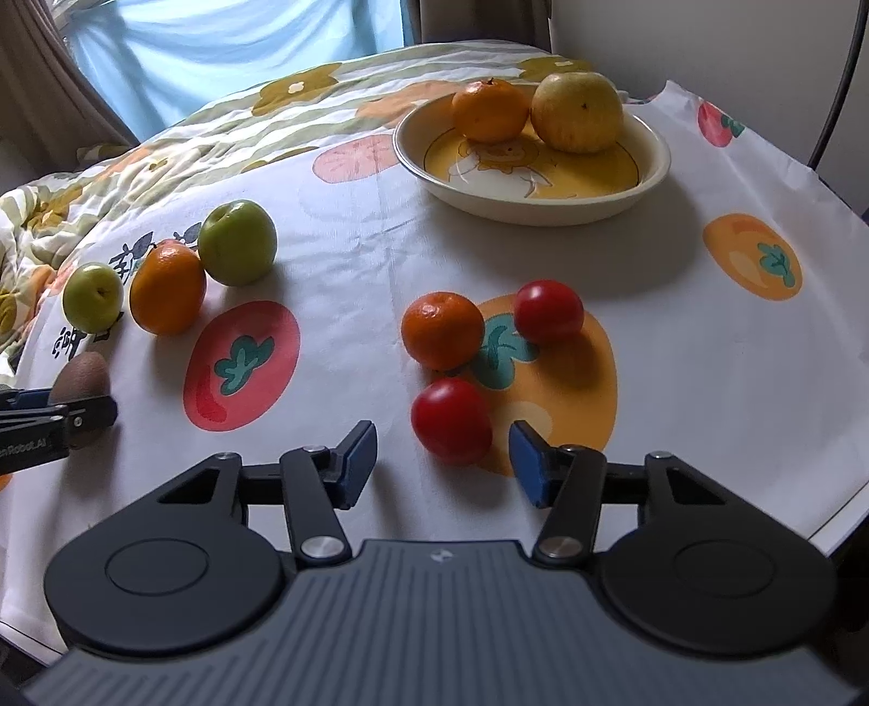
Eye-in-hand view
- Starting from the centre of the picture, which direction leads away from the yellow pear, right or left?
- left
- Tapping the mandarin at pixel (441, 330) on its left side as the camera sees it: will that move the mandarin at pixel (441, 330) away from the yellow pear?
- no
